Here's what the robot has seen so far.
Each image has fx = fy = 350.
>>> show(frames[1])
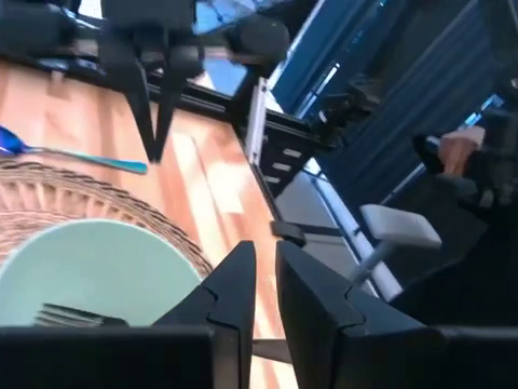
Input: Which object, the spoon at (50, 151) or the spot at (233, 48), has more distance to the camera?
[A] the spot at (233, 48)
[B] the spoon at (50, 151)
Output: [B] the spoon at (50, 151)
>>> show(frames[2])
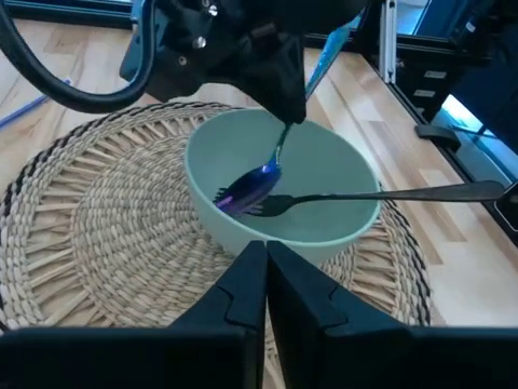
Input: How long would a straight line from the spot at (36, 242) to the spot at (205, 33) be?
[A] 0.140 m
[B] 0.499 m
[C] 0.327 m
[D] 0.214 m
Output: [D] 0.214 m
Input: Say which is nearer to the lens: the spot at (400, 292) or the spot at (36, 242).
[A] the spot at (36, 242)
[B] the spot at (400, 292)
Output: [A] the spot at (36, 242)
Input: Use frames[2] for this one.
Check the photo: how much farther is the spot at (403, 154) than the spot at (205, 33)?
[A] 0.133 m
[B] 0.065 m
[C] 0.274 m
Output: [C] 0.274 m
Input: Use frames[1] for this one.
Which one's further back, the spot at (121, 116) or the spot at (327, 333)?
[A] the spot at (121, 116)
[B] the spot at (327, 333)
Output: [A] the spot at (121, 116)
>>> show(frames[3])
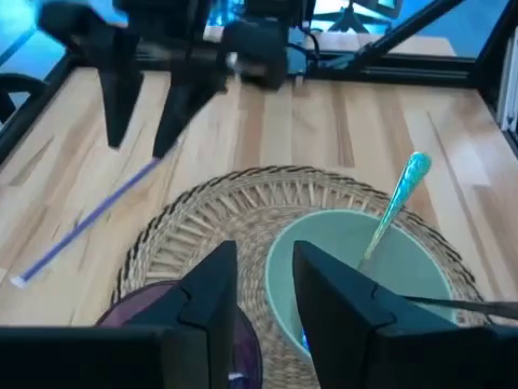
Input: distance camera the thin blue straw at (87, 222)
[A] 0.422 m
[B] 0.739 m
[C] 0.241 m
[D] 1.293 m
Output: [A] 0.422 m
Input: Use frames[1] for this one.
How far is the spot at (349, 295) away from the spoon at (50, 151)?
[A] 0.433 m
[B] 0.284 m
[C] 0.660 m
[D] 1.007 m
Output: [A] 0.433 m
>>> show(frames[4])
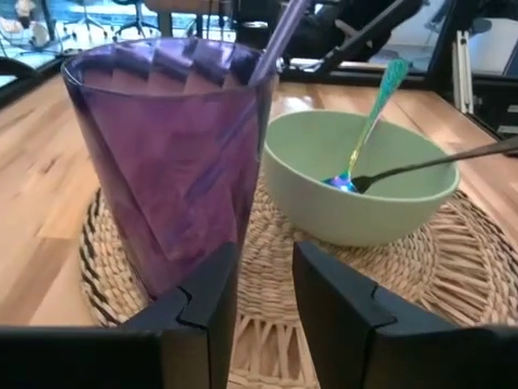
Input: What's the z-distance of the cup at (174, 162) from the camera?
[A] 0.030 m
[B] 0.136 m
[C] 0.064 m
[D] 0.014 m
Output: [B] 0.136 m
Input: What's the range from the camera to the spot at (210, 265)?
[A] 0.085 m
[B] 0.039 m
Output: [A] 0.085 m
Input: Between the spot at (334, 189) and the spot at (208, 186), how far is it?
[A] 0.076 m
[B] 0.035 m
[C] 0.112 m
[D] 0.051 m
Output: [C] 0.112 m
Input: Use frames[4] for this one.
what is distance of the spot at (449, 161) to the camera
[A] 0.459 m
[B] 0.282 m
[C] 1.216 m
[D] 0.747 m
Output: [B] 0.282 m
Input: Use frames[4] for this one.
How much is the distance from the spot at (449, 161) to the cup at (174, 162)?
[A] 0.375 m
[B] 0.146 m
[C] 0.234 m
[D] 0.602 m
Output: [C] 0.234 m
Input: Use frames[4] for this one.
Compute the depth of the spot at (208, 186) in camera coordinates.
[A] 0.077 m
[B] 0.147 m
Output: [B] 0.147 m
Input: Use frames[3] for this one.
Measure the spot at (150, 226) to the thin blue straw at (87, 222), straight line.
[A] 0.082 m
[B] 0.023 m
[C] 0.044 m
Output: [A] 0.082 m
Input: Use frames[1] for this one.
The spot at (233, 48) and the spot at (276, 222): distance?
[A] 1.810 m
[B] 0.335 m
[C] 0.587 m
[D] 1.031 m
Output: [B] 0.335 m
